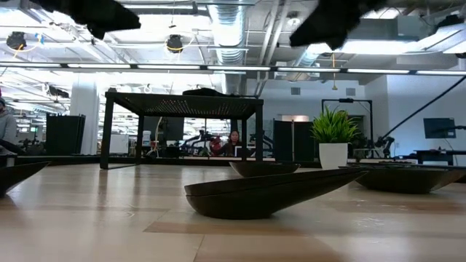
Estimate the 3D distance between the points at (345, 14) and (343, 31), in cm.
9.8
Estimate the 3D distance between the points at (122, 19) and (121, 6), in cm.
1.9
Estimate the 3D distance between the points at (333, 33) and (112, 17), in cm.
34.7
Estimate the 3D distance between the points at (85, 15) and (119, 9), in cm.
4.9
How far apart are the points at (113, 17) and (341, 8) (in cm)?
33.8
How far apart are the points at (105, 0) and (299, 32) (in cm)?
30.4
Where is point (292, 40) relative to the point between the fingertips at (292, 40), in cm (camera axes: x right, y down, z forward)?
0.2, -0.3, 0.8
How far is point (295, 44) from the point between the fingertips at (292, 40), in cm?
1.0
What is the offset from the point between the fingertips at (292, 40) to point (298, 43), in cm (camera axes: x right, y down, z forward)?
1.2, 0.2, 0.5
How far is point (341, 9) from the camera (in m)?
0.316
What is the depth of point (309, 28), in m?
0.342
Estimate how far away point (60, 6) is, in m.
0.367
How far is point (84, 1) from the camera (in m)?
0.345
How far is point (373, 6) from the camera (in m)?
0.335
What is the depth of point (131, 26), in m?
0.415
